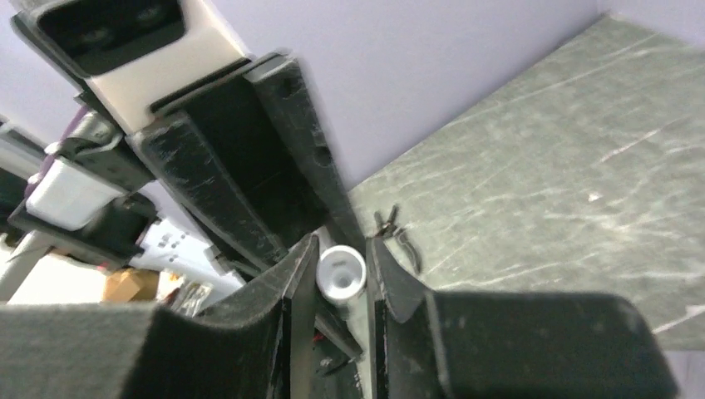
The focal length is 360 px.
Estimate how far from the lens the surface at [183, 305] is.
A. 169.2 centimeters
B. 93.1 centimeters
B
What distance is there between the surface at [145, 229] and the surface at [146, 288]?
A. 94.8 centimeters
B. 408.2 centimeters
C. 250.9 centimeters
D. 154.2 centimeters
C
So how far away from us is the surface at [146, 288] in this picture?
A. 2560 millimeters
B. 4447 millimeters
A
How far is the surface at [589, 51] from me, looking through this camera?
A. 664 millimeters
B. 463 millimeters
A
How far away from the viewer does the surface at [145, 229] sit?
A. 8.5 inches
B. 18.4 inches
B
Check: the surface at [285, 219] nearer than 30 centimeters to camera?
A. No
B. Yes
B
